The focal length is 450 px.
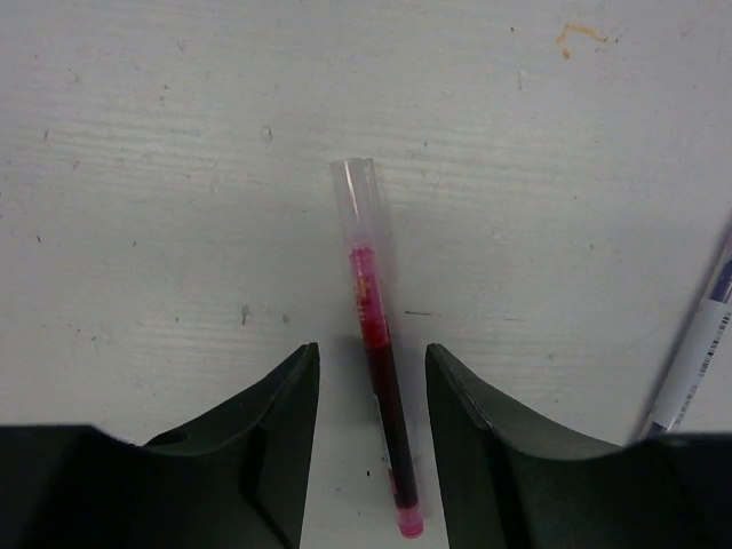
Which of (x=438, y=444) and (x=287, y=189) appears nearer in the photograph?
(x=438, y=444)

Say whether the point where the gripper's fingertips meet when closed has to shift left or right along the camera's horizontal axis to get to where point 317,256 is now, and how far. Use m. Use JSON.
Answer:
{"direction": "left", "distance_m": 0.019}

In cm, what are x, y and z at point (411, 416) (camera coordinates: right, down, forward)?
(1.4, 5.1, 17.1)

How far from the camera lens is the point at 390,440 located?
16.8 cm

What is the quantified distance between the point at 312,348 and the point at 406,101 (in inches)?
3.52

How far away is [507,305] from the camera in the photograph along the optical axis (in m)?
0.17

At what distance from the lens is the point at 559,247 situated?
161 millimetres

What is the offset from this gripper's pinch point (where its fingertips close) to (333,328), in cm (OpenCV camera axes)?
(-1.4, -0.1, 1.7)

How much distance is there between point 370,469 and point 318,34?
0.16m

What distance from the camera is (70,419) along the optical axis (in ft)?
0.57

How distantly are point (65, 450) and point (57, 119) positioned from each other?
0.17 m

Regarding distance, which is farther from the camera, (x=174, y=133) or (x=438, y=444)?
(x=174, y=133)

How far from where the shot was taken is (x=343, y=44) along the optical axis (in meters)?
0.15

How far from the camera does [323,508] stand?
0.582 ft

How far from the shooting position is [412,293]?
16.4cm

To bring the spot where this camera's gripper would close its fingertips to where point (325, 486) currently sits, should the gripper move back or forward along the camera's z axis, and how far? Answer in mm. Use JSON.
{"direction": "forward", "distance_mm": 26}

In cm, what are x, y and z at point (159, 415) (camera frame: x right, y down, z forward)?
(-8.3, 5.2, 17.2)

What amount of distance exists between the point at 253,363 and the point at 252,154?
0.08 metres

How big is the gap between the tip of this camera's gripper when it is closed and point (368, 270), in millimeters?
25

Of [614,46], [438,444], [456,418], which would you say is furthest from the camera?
[614,46]

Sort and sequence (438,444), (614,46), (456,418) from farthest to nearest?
(614,46) > (438,444) > (456,418)

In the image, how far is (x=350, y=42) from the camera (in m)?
0.15

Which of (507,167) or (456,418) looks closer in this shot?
(456,418)

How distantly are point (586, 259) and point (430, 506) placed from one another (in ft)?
0.37

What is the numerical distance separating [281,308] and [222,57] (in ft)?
0.29

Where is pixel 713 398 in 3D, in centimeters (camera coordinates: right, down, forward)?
(12.8, 4.4, 16.9)

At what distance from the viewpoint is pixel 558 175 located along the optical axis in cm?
15.8
